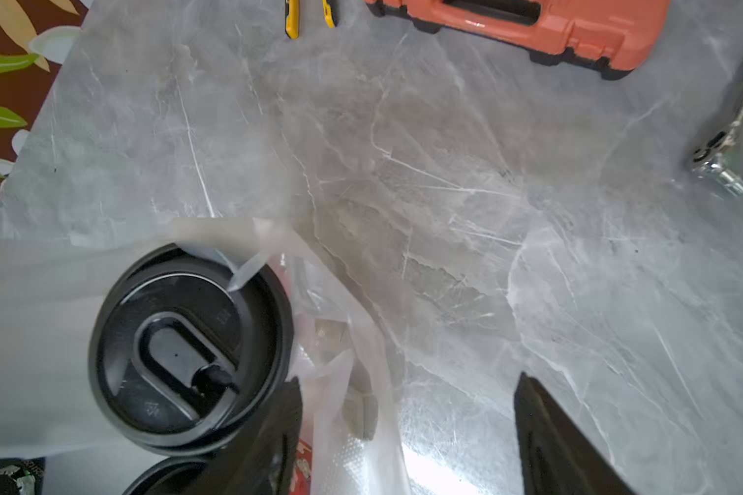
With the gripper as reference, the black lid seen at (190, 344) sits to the left.
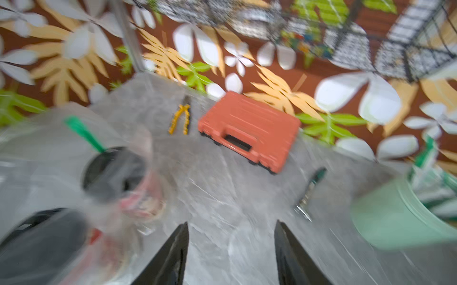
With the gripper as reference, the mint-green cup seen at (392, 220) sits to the right.
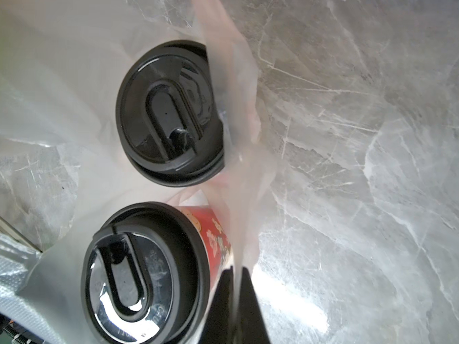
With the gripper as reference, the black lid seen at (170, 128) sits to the left.
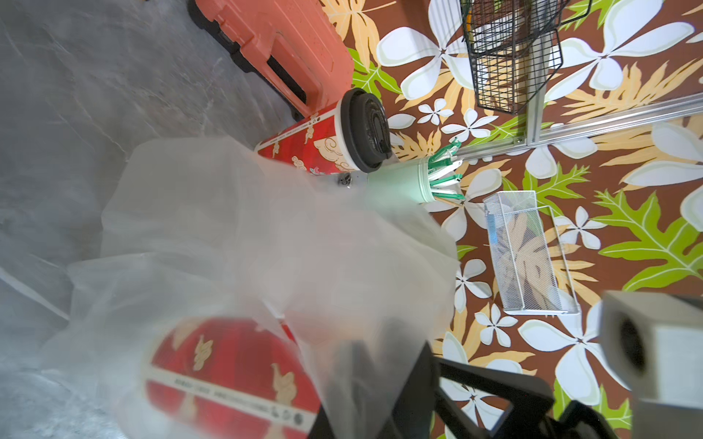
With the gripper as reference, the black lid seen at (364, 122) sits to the right.
